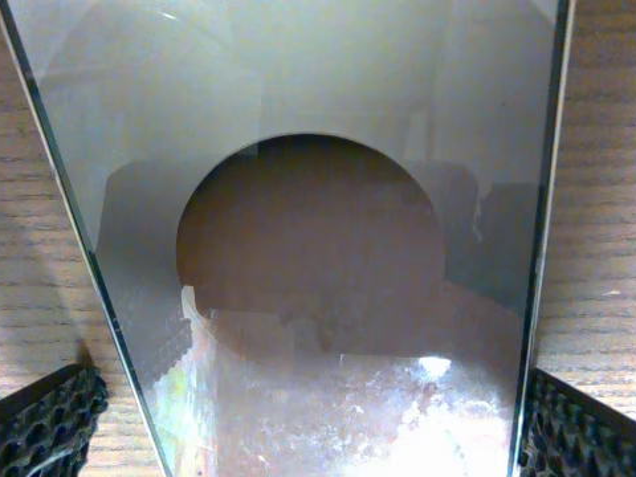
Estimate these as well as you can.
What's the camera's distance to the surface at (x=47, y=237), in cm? 8 centimetres
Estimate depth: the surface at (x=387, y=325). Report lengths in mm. 86 millimetres
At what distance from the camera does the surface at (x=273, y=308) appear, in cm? 8 centimetres
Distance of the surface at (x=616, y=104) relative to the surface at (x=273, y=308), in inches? 3 inches
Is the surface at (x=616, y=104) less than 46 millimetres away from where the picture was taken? No
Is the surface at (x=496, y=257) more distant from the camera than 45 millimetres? Yes
